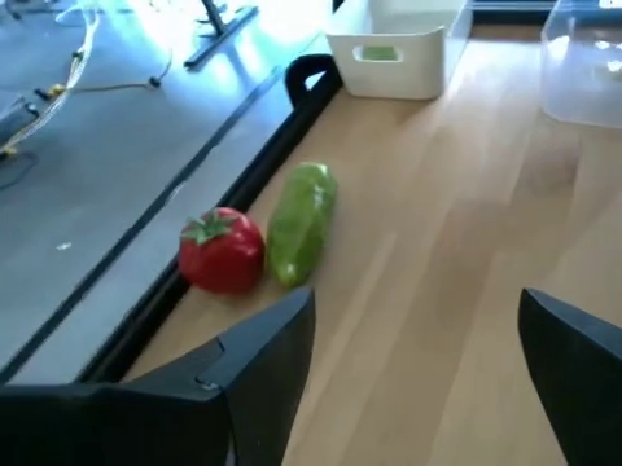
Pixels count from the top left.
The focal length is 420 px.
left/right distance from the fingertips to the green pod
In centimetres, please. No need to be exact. 7 cm left
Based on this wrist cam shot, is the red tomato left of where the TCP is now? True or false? true
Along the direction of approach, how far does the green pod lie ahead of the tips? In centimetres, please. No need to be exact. 23 cm
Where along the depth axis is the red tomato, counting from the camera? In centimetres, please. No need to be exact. 32 cm
